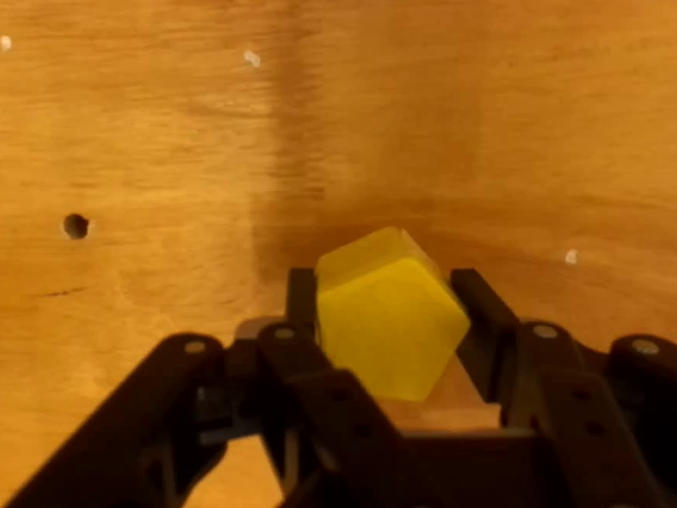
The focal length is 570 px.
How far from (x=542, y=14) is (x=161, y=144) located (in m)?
0.121

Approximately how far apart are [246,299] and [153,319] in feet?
0.118

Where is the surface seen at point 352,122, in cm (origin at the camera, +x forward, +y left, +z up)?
(17.8, -0.4, 4.1)

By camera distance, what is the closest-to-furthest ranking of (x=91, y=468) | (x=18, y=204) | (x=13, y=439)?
(x=91, y=468)
(x=18, y=204)
(x=13, y=439)

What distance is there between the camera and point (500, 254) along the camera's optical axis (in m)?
0.186

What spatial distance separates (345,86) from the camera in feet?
0.577

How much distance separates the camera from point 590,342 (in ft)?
0.630

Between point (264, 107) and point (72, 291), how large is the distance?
0.317 ft

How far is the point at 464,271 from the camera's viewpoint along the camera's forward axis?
170 mm

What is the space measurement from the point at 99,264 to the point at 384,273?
0.110 metres

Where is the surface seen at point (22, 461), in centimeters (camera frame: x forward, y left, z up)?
(21.8, 12.7, -8.4)

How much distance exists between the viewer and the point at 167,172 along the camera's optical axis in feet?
0.609

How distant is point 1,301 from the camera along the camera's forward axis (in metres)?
0.201

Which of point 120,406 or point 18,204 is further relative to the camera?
point 18,204

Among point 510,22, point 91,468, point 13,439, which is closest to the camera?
point 91,468

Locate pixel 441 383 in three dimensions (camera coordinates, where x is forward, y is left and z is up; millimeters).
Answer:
(198, -35, -45)

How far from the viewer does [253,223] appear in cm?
18.8

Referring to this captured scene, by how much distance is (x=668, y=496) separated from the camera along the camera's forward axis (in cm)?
8.1

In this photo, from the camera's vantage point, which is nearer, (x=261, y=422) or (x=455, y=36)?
(x=261, y=422)

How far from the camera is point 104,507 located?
75 mm

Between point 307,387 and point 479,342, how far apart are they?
0.221 ft

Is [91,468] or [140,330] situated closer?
[91,468]

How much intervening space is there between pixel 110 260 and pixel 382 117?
105 millimetres
